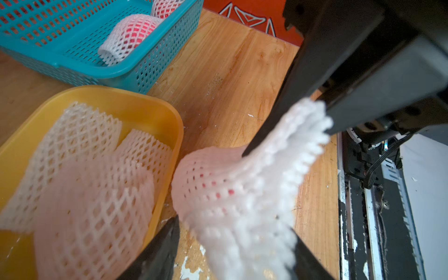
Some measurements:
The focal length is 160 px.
### What offset, measured in the gripper's frame, separates the fingertips from the yellow tray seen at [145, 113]? Round it. Reply in plain English.
Getting the fingertips onto the yellow tray requires moving 5 inches to the left, 1 inch up and 6 inches forward.

### What offset, measured in the gripper's frame, separates the fingertips from the blue basket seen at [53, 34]? Round it. Reply in plain English.
Getting the fingertips onto the blue basket requires moving 13 inches to the left, 4 inches up and 11 inches forward.

